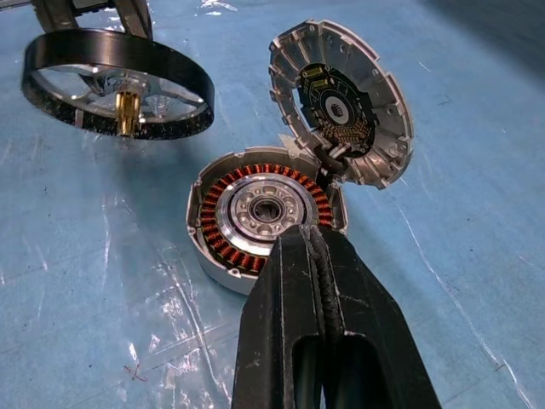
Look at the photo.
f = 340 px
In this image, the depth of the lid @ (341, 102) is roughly 6 in.
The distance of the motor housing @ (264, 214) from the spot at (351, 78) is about 4 in.
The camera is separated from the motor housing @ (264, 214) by 8 in.
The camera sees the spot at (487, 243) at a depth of 9 in.
